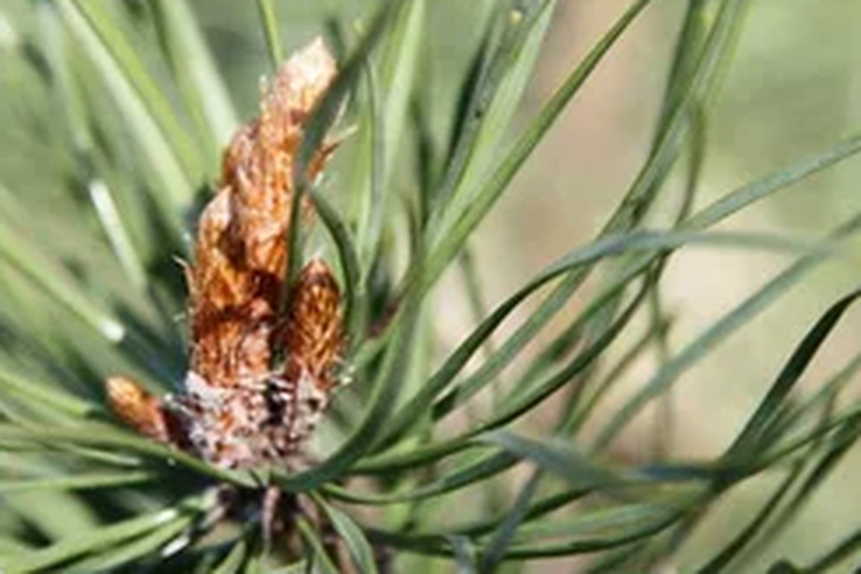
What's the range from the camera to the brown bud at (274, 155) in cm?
About 15.2 cm from the camera.
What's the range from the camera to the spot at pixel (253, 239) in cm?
About 15.4 cm from the camera.
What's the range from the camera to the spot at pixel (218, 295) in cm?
About 15.6 cm from the camera.
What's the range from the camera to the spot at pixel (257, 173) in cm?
About 15.3 cm from the camera.
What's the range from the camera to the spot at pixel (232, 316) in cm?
About 15.7 cm from the camera.
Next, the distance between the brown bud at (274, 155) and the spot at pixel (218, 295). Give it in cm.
I'd say 0.9 cm.
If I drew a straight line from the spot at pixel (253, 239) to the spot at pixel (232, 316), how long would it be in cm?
Roughly 0.5 cm.
